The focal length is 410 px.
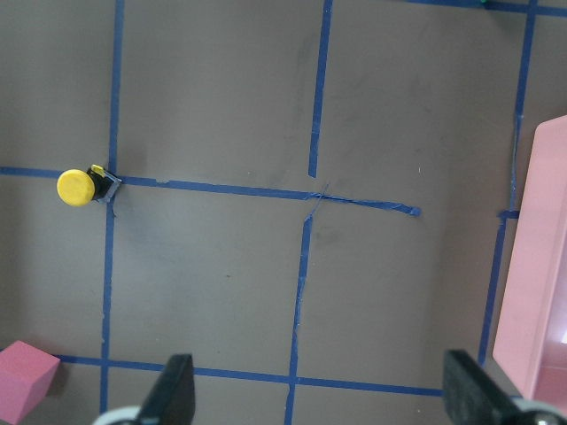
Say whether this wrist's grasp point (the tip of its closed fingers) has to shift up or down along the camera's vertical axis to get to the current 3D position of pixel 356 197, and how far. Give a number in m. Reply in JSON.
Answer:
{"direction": "up", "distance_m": 0.078}

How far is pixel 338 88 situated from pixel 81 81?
0.999 feet

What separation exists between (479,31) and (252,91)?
0.887 feet

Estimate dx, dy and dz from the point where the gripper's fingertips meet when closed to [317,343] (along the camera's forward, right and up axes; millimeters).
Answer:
(357, 29, -106)

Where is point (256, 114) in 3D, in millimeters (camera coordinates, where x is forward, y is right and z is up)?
(486, -33, 117)

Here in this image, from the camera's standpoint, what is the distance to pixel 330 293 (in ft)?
1.67

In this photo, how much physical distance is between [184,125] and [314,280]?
9.60 inches

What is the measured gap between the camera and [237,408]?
530mm

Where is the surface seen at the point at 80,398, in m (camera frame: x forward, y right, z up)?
(0.532, -0.266, -0.241)

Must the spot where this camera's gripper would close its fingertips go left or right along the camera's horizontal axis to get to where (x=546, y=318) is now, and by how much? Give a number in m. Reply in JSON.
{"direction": "right", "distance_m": 0.249}

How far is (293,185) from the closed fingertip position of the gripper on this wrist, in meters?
0.35

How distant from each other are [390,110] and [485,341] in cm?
31.0

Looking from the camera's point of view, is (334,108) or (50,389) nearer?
(334,108)

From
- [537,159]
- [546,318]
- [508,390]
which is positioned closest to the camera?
[546,318]

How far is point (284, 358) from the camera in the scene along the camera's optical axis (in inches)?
20.49

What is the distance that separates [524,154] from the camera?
0.49 m

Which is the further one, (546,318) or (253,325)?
(253,325)

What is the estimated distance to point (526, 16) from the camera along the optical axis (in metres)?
0.47

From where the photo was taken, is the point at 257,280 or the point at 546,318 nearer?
the point at 546,318

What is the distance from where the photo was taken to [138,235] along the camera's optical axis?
1.661ft

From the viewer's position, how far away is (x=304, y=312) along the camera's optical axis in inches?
20.21

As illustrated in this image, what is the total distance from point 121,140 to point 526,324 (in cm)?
50.4

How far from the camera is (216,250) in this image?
50.6cm

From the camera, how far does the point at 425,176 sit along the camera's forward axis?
49.1 centimetres

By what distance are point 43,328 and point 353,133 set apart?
0.46 m

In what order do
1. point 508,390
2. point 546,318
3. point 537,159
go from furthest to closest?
point 508,390
point 537,159
point 546,318

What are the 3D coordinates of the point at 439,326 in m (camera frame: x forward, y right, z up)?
(0.512, 0.193, -0.140)
